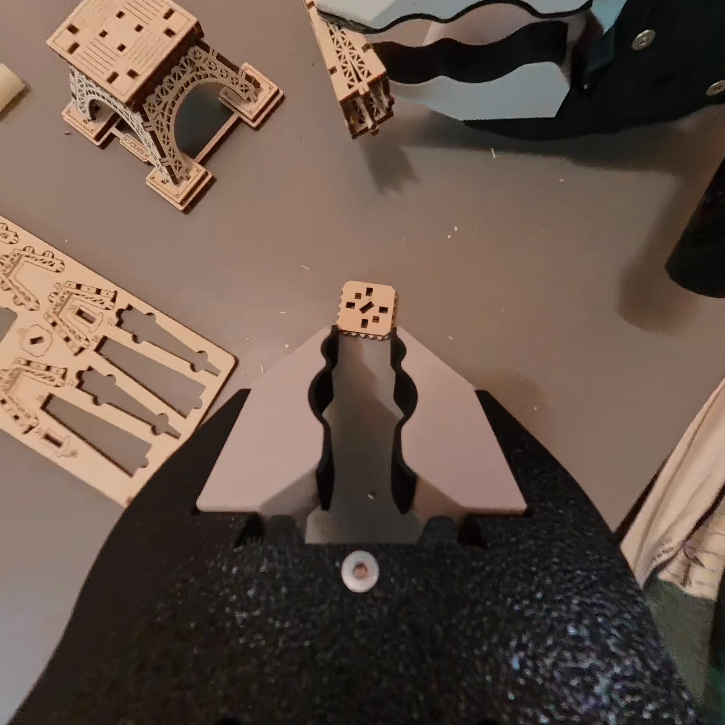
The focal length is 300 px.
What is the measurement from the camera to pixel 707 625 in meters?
0.162

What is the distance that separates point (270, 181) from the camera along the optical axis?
16.2cm

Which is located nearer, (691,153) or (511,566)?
(511,566)

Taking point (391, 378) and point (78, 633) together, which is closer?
point (78, 633)

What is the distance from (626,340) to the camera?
0.154m

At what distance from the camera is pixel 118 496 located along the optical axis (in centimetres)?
15.0

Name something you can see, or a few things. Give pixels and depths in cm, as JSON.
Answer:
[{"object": "small square wooden plate", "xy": [367, 308], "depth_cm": 15.5}, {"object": "flat wooden parts sheet", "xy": [118, 400], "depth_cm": 15.5}, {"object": "grey table", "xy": [490, 274], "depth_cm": 15.7}]

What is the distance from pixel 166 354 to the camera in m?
0.154

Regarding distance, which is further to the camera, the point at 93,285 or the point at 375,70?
the point at 93,285

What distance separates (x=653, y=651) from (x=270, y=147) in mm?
218

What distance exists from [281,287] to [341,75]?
88 mm

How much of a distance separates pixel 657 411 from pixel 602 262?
0.261 feet

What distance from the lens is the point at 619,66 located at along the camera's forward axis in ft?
0.367

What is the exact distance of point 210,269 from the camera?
0.159m

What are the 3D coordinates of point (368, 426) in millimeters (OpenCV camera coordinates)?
(3, 32, 154)

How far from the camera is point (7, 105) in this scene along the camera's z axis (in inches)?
6.51

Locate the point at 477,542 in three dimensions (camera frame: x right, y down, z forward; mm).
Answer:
(23, 36, 60)

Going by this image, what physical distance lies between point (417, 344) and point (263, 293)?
0.088 m
